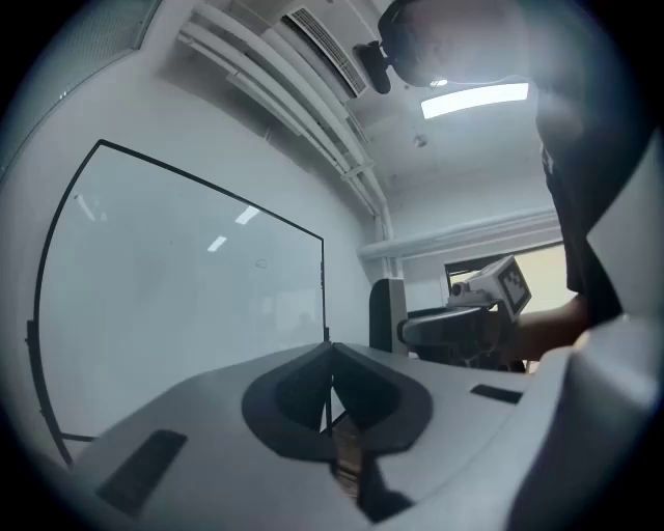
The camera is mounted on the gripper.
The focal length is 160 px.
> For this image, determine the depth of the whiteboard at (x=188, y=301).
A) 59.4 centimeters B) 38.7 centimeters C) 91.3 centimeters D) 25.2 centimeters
B) 38.7 centimeters
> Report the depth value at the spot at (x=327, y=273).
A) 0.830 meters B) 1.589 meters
B) 1.589 meters
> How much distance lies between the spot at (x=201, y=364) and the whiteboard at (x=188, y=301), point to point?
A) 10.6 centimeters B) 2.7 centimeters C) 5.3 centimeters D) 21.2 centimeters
D) 21.2 centimeters
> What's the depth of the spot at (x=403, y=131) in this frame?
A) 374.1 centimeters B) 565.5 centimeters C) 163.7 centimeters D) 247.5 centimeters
C) 163.7 centimeters
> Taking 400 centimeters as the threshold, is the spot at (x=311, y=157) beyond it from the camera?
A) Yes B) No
B) No
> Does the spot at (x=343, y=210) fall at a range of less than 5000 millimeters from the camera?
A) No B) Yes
B) Yes
